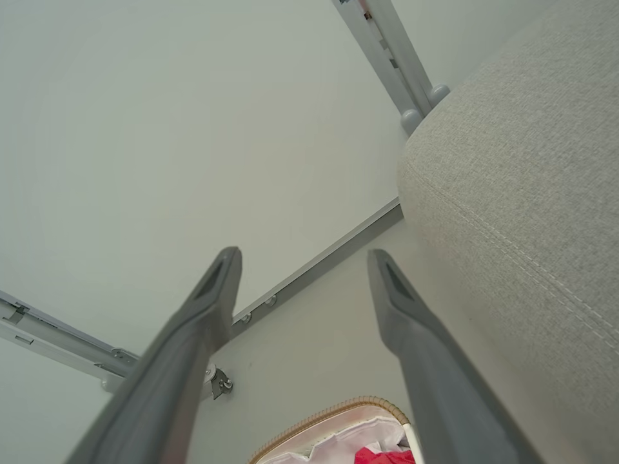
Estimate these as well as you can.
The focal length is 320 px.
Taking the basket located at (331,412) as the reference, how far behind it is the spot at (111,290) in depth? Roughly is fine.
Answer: Approximately 12in.
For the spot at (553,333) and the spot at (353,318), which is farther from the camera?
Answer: That's the spot at (353,318).
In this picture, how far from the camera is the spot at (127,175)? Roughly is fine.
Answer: Maybe 24in.
